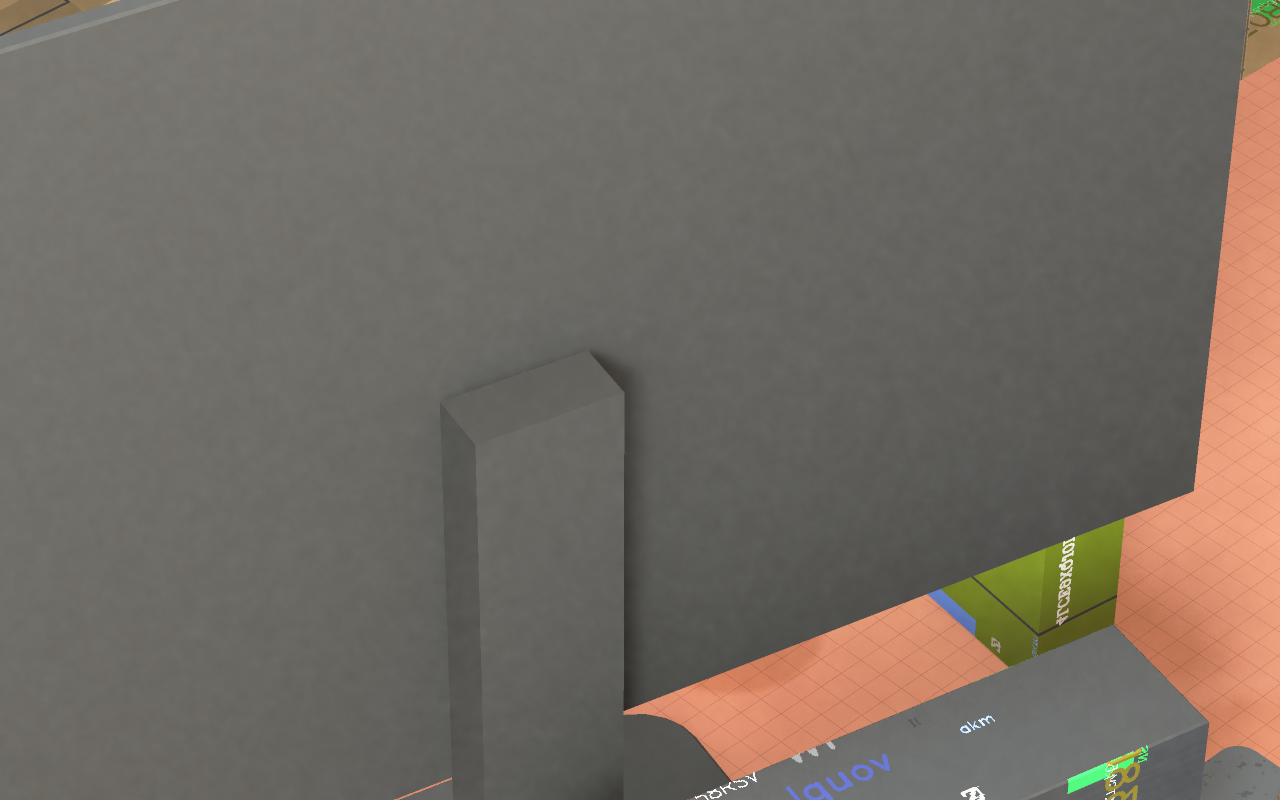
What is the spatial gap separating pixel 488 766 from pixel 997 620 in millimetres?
301

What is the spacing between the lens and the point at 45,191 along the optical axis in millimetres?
1298

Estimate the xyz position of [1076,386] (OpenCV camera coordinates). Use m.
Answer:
(0.158, -0.005, 1.590)

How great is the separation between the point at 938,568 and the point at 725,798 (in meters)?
0.185

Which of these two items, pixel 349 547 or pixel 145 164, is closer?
pixel 145 164

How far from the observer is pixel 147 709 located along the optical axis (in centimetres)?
144.5

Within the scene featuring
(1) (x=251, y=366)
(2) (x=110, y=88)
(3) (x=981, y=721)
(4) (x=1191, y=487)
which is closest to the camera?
(2) (x=110, y=88)

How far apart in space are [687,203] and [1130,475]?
27.7cm

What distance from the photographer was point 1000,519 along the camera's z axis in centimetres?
161.2

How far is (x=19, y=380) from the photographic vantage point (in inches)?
52.56

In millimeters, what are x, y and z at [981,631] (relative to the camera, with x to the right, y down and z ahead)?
(136, 92, 1747)

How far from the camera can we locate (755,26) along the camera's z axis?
1.405 meters

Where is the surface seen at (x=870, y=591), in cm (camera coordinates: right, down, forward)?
(8.4, 7.0, 159.8)

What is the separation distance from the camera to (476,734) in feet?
4.924

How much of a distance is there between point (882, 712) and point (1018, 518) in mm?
138

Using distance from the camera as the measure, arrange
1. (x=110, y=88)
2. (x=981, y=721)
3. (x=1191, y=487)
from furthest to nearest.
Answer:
(x=1191, y=487)
(x=981, y=721)
(x=110, y=88)

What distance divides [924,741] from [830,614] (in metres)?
0.122

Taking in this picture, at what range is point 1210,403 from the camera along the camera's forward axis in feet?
6.127

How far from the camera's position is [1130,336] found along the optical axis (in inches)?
62.56

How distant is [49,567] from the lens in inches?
54.56

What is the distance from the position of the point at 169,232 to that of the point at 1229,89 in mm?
411
